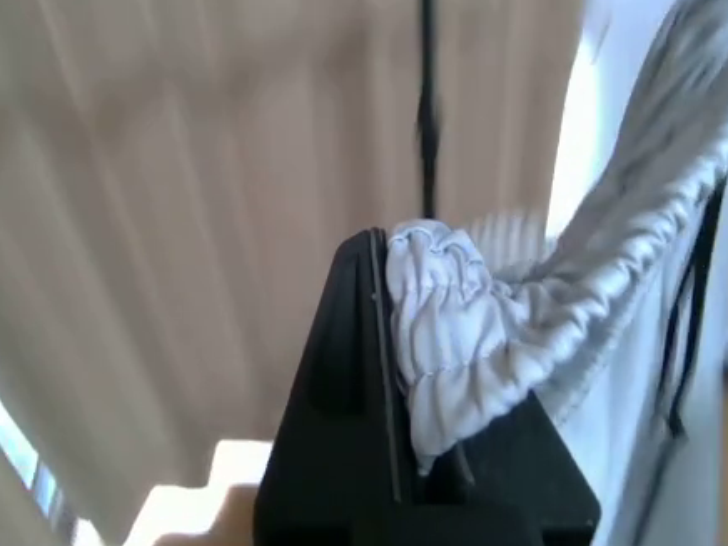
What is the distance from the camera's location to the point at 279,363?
120.0 cm

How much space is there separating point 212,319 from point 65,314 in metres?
0.260

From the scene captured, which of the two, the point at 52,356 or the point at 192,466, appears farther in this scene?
the point at 192,466

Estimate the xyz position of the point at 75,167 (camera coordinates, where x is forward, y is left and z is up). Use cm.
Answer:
(78.1, 41.4, 15.1)

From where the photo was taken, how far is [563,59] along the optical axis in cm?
138.5

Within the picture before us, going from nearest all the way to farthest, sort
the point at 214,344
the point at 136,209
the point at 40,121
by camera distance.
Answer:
the point at 40,121 → the point at 136,209 → the point at 214,344

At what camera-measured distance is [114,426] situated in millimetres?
1028

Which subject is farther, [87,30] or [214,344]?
[214,344]

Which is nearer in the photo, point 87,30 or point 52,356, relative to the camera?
point 87,30

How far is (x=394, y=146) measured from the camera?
1153 millimetres

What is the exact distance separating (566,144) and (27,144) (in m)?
1.301

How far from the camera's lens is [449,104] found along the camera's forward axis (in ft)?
3.958

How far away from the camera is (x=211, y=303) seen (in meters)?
1.028

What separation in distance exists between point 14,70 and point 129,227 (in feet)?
0.933

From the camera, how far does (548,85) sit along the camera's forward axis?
1404 millimetres

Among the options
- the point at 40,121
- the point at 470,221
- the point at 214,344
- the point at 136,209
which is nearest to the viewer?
the point at 40,121

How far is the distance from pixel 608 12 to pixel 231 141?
968 mm

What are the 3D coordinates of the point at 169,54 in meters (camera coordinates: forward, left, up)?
(0.783, 0.280, 0.314)

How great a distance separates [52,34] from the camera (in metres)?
0.706

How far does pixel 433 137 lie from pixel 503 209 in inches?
31.68

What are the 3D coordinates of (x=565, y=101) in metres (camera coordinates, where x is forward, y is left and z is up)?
(1.465, -0.528, 0.454)

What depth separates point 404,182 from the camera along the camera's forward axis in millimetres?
1219

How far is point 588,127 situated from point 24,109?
1.292 metres
